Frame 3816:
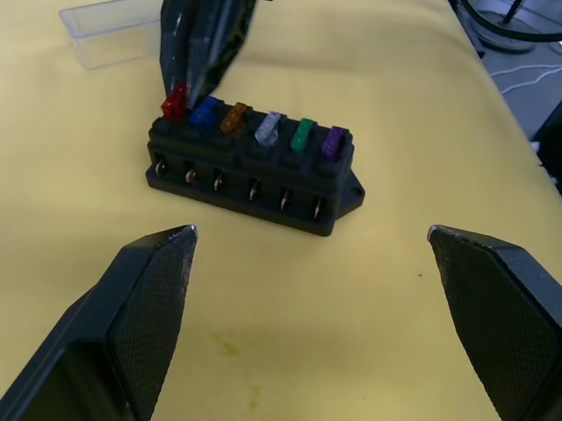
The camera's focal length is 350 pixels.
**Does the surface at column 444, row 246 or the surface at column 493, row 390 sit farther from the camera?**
The surface at column 444, row 246.

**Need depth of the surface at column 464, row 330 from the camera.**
Around 8.2 centimeters.

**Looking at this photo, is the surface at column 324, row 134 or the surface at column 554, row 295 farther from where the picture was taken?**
The surface at column 324, row 134.

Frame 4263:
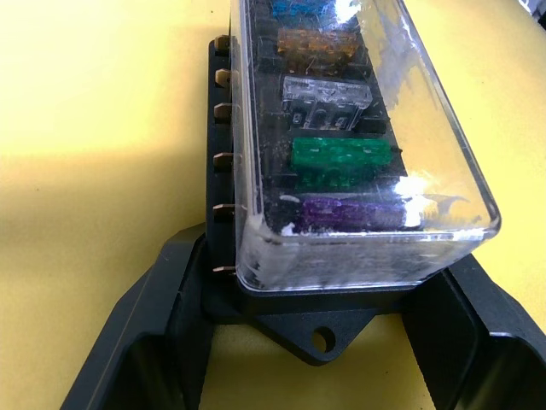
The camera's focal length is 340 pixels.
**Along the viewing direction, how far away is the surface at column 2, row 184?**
Around 9.9 centimeters.

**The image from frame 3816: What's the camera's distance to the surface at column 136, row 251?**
Around 7.3 centimeters.

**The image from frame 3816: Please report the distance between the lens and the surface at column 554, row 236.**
Around 17.1 centimeters.

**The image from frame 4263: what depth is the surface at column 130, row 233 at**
Around 9.5 centimeters.

